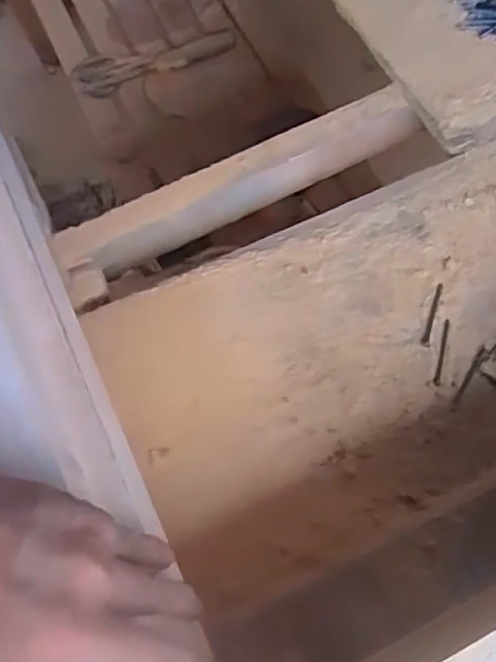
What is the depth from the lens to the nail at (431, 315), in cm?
45.8
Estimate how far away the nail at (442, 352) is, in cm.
44.7
